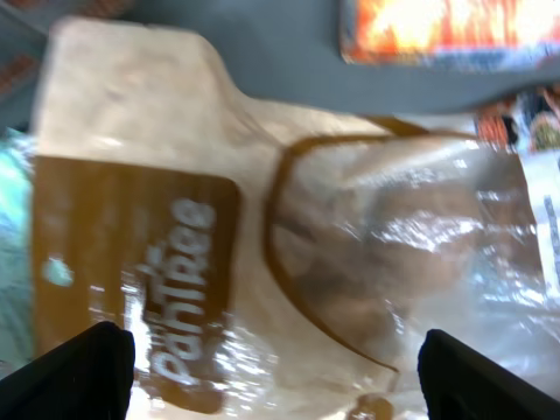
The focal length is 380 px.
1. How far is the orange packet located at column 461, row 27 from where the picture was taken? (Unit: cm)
Roughly 12.4 centimeters.
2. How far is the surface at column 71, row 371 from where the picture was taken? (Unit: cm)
Roughly 7.3 centimeters.
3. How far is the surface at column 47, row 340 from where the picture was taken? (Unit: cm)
Roughly 12.1 centimeters.
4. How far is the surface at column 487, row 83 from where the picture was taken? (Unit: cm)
Roughly 14.7 centimeters.
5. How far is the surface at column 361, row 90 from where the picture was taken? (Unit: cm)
Roughly 14.5 centimeters.
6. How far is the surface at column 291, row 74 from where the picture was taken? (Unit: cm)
Roughly 14.3 centimeters.
